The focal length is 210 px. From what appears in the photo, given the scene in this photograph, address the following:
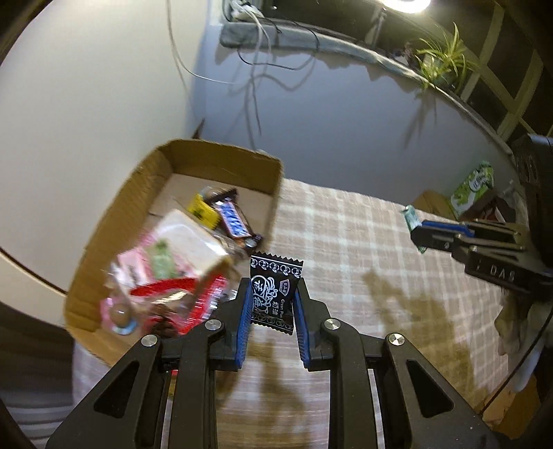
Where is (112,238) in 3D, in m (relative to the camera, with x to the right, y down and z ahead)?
(-0.172, 0.009, 0.184)

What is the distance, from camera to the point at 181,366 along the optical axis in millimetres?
53

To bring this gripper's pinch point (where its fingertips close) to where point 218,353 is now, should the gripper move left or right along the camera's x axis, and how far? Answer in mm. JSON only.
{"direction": "left", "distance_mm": 19}

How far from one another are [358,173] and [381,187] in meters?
0.14

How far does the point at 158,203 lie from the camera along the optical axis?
250 millimetres

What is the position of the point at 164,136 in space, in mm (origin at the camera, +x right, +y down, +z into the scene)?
(-226, -196, 376)

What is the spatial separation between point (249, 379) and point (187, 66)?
58.4cm

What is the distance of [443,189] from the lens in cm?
75.8

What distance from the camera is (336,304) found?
0.22 m

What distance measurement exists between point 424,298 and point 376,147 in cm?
58.6

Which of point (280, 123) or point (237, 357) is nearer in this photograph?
point (237, 357)

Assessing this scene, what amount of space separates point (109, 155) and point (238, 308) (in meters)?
0.28

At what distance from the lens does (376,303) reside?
23.0 cm

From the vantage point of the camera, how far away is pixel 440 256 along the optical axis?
28.6 centimetres

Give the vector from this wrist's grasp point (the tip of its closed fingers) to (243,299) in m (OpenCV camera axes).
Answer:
(-0.013, -0.003, -0.035)

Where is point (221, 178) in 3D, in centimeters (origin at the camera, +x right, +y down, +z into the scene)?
(-7.0, -7.2, 28.3)

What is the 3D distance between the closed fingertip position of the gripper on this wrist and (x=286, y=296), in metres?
0.02

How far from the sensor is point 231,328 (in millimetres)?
77

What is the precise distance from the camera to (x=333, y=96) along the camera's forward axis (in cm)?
51.9

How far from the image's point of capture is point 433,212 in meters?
0.73

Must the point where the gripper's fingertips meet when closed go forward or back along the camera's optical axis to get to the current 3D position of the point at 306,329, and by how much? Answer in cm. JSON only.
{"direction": "back", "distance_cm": 5.2}

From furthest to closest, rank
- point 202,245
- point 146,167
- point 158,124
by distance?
point 158,124 > point 146,167 > point 202,245

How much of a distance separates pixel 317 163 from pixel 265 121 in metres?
0.25

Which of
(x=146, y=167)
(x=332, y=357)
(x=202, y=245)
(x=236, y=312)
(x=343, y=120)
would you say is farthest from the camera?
(x=343, y=120)

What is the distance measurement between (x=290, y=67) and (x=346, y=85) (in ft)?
0.56

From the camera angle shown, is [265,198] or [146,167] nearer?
[146,167]

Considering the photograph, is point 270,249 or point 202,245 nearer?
point 202,245
